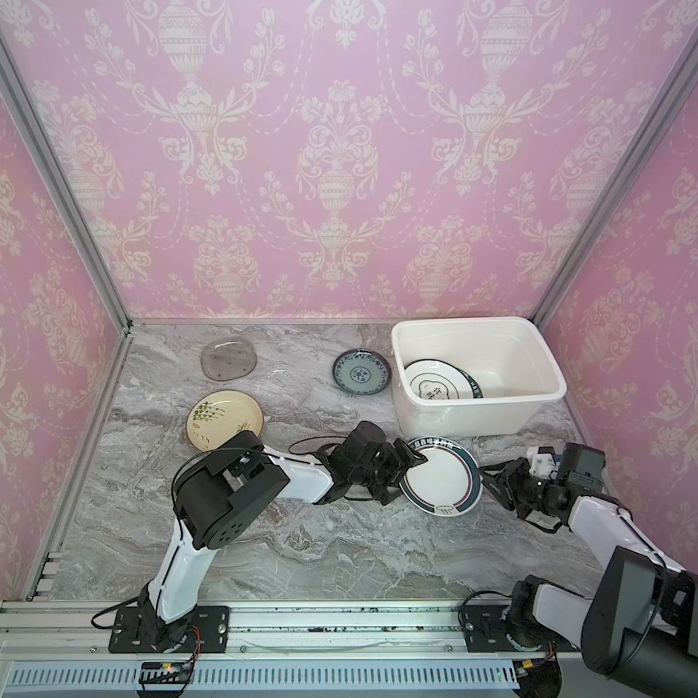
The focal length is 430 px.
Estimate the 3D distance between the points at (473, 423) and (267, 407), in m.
0.484
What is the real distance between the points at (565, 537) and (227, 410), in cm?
76.1
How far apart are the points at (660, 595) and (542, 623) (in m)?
0.222
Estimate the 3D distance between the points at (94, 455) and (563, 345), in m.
1.222
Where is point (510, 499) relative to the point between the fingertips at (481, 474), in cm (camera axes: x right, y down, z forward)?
1.7, 2.3, -9.1
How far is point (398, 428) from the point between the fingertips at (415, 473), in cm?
13.5
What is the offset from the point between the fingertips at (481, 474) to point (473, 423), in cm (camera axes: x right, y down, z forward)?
2.2, -9.1, 10.2
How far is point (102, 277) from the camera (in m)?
1.123
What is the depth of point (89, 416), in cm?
110.0
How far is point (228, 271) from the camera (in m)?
1.140
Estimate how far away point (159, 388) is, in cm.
109.4
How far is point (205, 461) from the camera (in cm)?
55.3
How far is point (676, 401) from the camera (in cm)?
81.5
